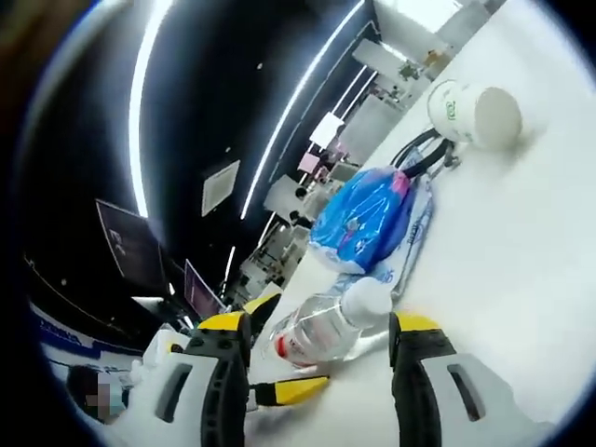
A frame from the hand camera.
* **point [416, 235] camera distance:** 0.16 metres
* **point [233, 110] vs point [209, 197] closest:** Point [233, 110]
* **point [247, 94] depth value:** 2.38 metres
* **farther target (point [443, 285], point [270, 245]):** Point [270, 245]
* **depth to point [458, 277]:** 0.10 metres
